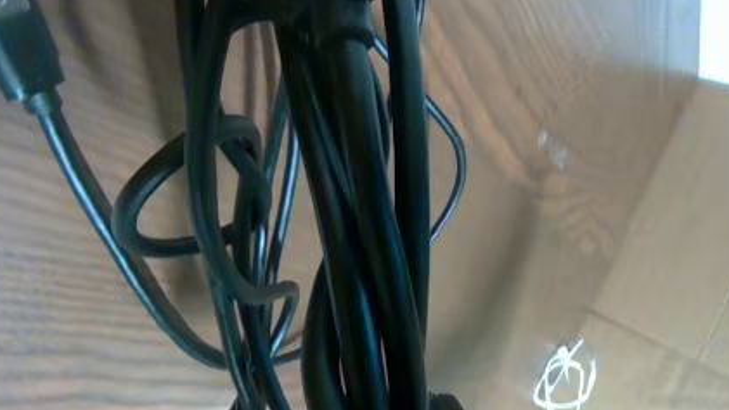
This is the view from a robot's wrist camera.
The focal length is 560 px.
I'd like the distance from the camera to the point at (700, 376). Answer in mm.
Roughly 789 millimetres.
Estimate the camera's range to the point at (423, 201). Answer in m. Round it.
0.10 metres from the camera.
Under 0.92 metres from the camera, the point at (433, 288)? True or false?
true
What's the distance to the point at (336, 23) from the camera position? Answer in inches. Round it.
Somewhere near 3 inches.
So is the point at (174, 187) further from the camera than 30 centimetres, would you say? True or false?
false
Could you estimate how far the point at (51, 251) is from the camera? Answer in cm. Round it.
I'd say 16 centimetres.
